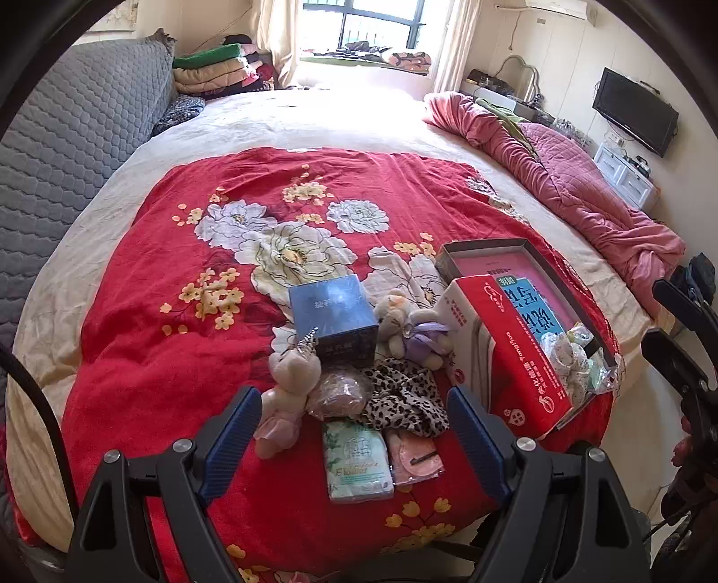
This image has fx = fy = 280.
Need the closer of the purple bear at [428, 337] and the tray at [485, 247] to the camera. purple bear
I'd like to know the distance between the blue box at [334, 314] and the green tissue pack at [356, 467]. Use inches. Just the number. 5.4
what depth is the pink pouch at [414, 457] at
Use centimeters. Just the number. 22.1
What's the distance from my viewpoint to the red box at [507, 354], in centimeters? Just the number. 22.1
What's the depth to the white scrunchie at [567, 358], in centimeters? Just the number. 25.6
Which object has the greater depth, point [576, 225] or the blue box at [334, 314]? point [576, 225]
